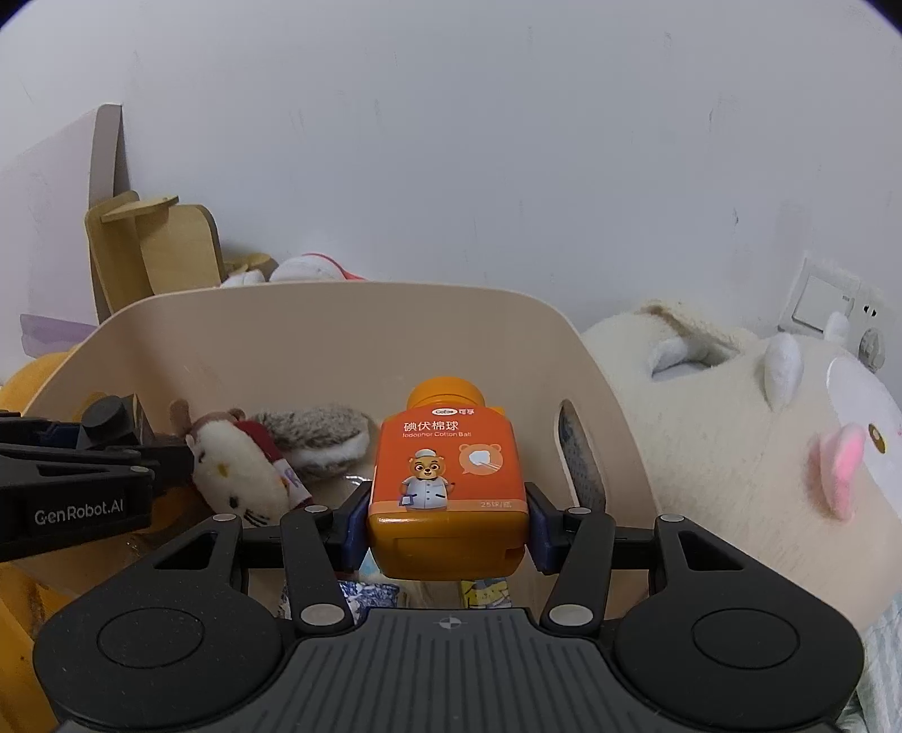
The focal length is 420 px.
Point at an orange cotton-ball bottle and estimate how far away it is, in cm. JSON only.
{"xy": [449, 515], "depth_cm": 11.1}
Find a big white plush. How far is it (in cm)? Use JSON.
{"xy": [775, 446], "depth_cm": 14.6}
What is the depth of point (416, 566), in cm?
11.7
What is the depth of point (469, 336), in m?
0.259
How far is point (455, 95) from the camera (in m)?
0.282
